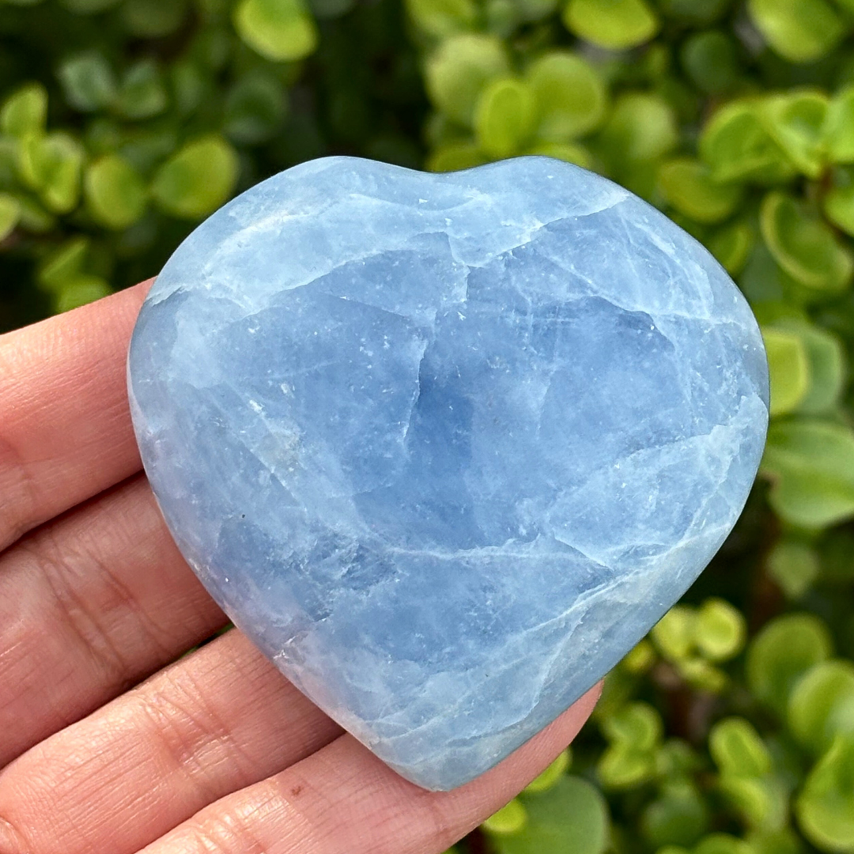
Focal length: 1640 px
| closer to viewer the blue calcite heart at (x=445, y=439) vs the green leaf at (x=785, y=657) | The blue calcite heart |
| the blue calcite heart at (x=445, y=439) width across | 65 millimeters |
| the green leaf at (x=785, y=657) tip-to-tip length | 13 millimeters |
